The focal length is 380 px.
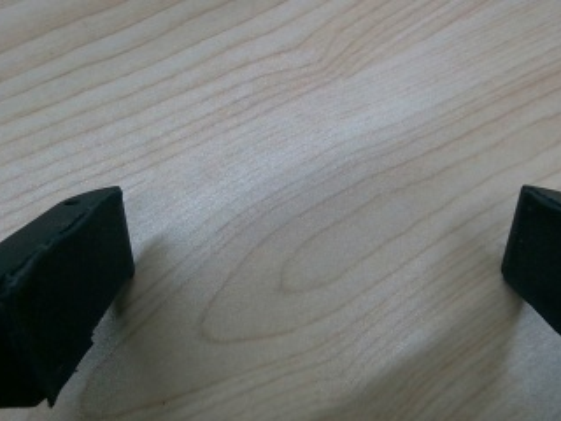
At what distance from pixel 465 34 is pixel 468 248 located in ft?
0.247

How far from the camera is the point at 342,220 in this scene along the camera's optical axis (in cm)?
10.0

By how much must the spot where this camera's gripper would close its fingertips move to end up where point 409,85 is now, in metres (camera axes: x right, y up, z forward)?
(0.027, 0.041, 0.005)

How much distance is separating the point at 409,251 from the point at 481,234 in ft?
0.066

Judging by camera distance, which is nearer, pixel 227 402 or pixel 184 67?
pixel 227 402

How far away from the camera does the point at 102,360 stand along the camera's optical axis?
0.289 feet

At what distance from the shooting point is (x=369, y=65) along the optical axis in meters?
0.120

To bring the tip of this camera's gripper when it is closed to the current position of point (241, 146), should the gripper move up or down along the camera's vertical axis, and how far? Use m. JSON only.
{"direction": "up", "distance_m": 0.020}

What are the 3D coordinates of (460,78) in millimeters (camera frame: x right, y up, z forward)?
(56, 42, 117)

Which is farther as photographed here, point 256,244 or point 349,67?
point 349,67

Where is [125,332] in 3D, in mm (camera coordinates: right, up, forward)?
(-37, -29, 90)

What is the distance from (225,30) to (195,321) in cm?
9.3

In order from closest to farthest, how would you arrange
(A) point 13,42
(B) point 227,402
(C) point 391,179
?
1. (B) point 227,402
2. (C) point 391,179
3. (A) point 13,42

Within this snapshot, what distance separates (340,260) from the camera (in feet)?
0.314

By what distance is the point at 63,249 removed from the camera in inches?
2.54

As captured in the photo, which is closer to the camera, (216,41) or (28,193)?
(28,193)

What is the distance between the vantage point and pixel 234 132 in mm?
111

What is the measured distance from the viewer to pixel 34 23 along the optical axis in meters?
0.128

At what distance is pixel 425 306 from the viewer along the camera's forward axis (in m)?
0.091

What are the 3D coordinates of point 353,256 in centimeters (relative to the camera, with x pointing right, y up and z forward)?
(1.8, -1.2, 9.6)

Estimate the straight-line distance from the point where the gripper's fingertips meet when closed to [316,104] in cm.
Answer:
3.4

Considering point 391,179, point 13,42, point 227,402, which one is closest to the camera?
point 227,402

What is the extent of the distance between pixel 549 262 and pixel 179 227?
8.3cm

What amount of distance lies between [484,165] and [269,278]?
6.8cm

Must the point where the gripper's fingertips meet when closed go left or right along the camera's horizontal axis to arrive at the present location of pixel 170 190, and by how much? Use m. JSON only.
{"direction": "left", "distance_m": 0.043}

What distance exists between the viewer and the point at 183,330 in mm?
90
